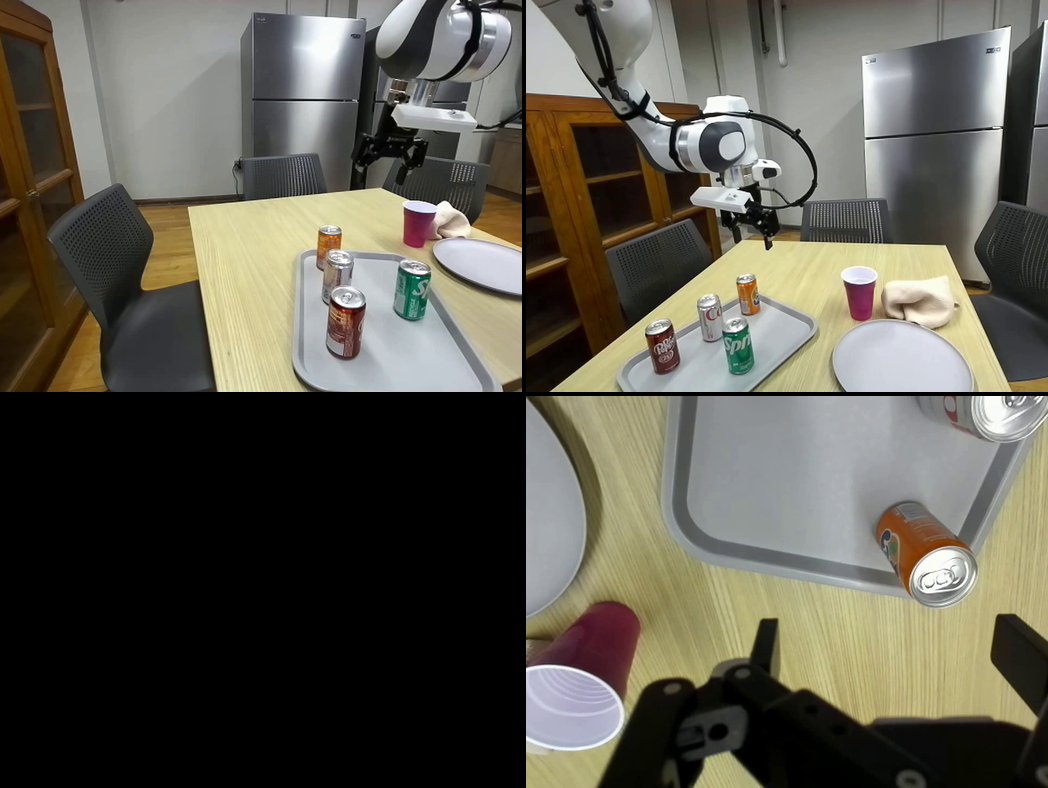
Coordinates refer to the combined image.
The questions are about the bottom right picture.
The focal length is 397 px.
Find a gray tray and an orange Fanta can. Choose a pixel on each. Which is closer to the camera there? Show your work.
Gray tray: at (787, 505), depth ≈ 36.9 cm
Orange Fanta can: at (925, 545), depth ≈ 29.9 cm
Comparison: 29.9 < 36.9
Closer: orange Fanta can
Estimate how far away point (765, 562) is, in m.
0.382
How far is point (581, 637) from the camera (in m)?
0.336
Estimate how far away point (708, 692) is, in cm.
11.0
